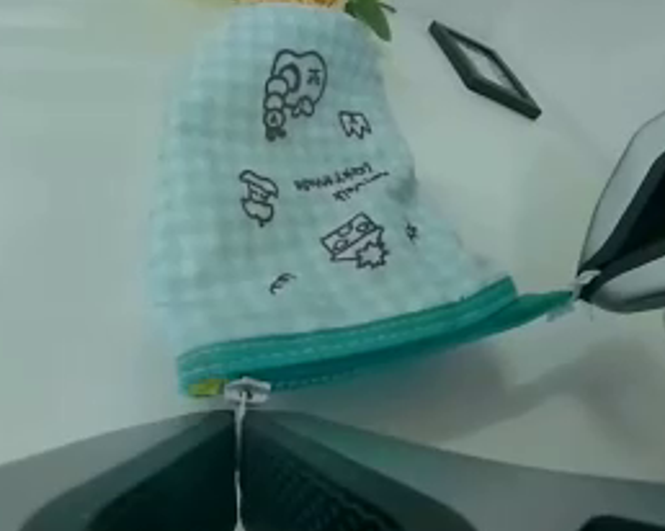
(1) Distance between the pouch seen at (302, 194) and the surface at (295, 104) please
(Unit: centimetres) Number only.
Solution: 4.4
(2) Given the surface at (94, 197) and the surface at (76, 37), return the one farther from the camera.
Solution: surface at (76, 37)
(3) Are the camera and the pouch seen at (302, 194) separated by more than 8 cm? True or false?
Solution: True.
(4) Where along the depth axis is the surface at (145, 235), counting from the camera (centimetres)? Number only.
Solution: 15.3
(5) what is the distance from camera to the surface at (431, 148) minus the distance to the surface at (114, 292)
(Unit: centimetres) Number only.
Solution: 16.1
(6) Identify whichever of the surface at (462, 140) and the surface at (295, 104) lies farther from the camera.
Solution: surface at (462, 140)
